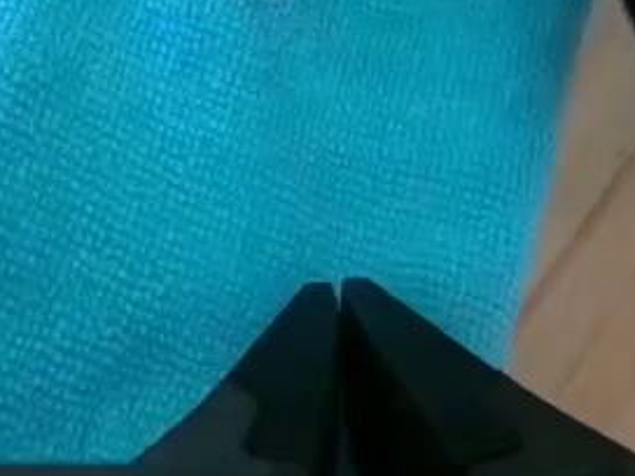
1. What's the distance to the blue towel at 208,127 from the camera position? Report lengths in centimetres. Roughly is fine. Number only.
12
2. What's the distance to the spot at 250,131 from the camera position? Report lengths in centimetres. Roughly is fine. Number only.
12
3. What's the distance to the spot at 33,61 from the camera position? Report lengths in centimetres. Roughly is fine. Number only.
11
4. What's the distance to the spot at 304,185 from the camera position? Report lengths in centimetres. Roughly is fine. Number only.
12
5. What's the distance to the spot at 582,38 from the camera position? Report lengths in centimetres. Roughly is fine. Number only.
14
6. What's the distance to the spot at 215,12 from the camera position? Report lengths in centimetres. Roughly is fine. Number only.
12
